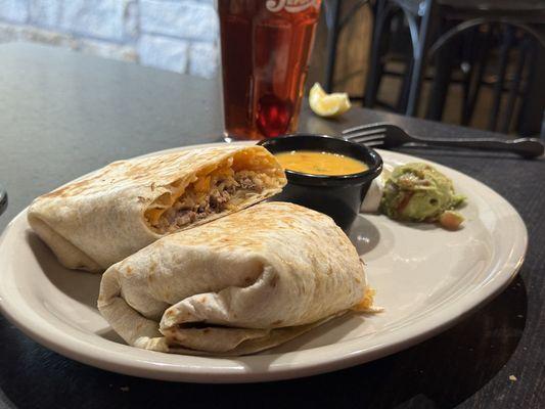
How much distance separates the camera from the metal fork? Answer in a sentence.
The depth of the metal fork is 67.2 cm.
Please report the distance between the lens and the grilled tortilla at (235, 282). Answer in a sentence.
In camera coordinates, the grilled tortilla at (235, 282) has a depth of 39.2 cm.
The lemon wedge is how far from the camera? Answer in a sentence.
The lemon wedge appears at a camera distance of 74.3 cm.
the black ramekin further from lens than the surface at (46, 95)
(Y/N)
N
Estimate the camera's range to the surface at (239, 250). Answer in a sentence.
In camera coordinates, the surface at (239, 250) has a depth of 39.2 cm.
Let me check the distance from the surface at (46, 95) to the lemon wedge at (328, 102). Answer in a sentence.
Measured in 3D, the distance from the surface at (46, 95) to the lemon wedge at (328, 102) is 24.2 cm.
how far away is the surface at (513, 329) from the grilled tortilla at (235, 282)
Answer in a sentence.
A string stretched from the grilled tortilla at (235, 282) to the surface at (513, 329) would measure 14.8 cm.
